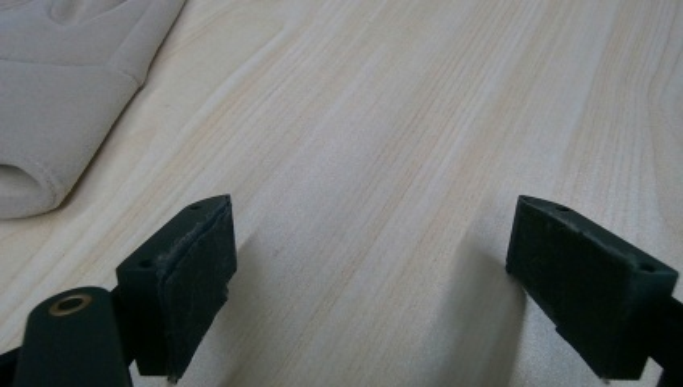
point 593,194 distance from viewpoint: 11.6 centimeters
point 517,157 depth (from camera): 12.3 centimeters
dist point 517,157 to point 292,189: 8.0 centimeters
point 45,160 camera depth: 11.1 centimeters
